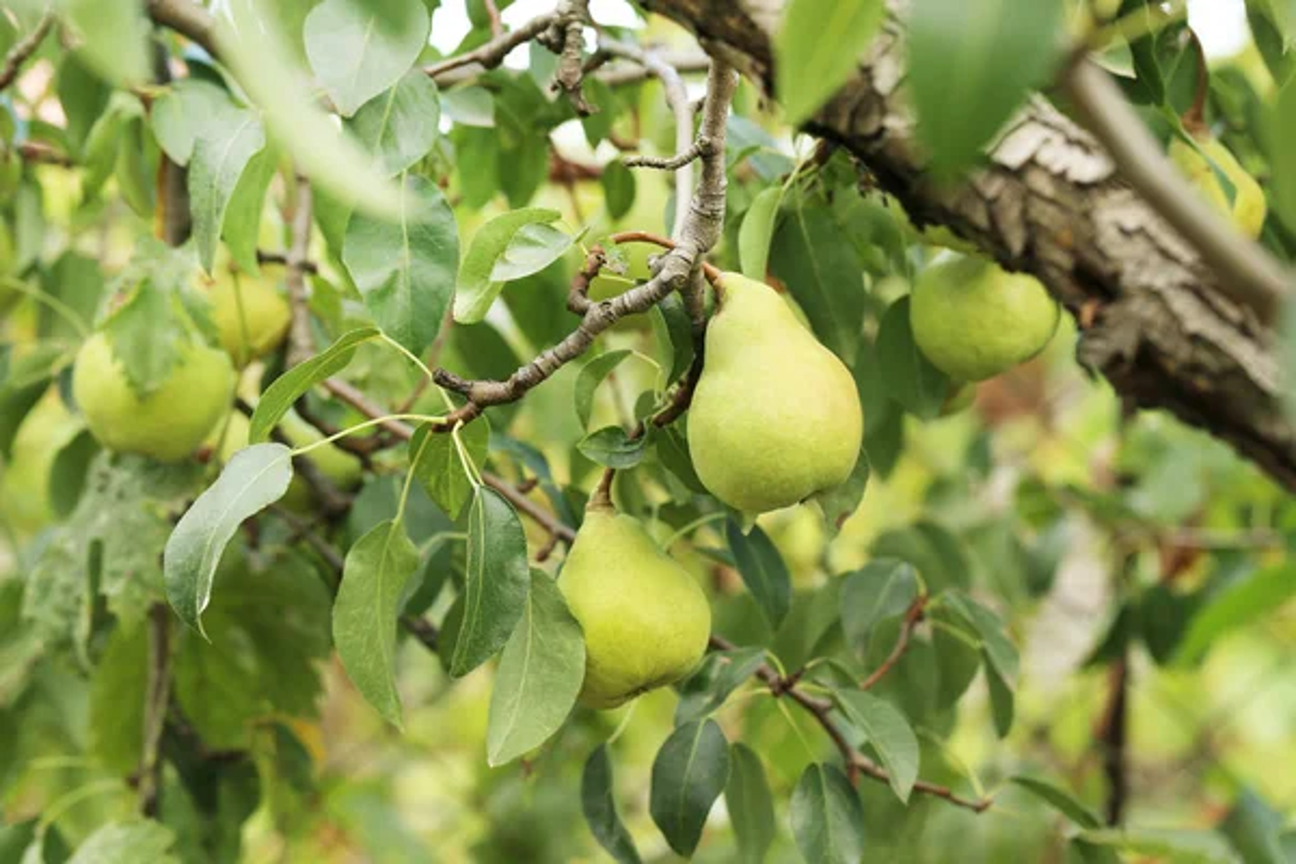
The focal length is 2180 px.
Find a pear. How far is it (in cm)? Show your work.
Position in the image: (770, 405)
Edges: (744, 277), (789, 506)
Size in pixels = √((789 - 744)² + (506 - 277)²) = 233 px
Real size ≈ 8.9 cm
Depth = focal length · real size / size in pixels = 2180 · 8.9 / 233 = 83.3 cm
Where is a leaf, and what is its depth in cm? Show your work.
Position in the image: (374, 612)
Edges: (381, 523), (383, 718)
Size in pixels = √((383 - 381)² + (718 - 523)²) = 195 px
Real size ≈ 7.4 cm
Depth = focal length · real size / size in pixels = 2180 · 7.4 / 195 = 82.7 cm
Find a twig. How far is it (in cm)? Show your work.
Position in the image: (839, 737)
Edges: (709, 642), (983, 811)
Size in pixels = √((983 - 709)² + (811 - 642)²) = 322 px
Real size ≈ 14.8 cm
Depth = focal length · real size / size in pixels = 2180 · 14.8 / 322 = 100.2 cm
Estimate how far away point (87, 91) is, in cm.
114.7
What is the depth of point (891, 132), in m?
0.733
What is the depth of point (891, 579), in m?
1.073
